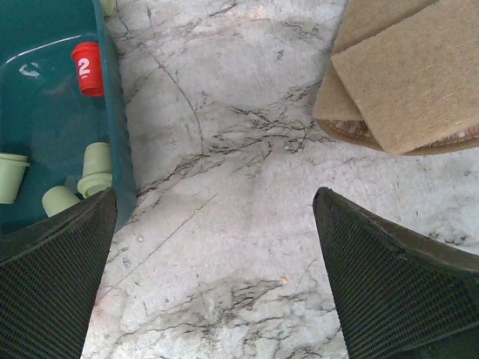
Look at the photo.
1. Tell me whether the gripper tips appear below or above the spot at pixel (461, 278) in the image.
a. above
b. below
a
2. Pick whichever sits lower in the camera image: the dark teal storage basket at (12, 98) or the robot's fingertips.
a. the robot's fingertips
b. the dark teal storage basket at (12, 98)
a
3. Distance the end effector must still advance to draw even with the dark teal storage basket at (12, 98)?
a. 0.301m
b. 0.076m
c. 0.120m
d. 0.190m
d
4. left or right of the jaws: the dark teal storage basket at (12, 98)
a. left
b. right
a
